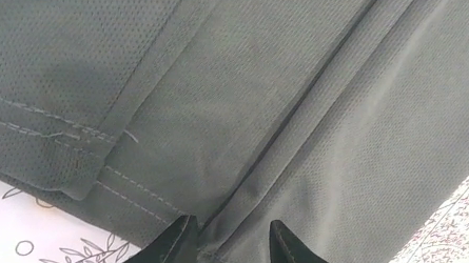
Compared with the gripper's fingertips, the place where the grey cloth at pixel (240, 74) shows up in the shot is higher.
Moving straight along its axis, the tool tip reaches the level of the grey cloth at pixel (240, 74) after 3.4 centimeters.
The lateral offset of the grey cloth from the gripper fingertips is 0.3 centimeters right.
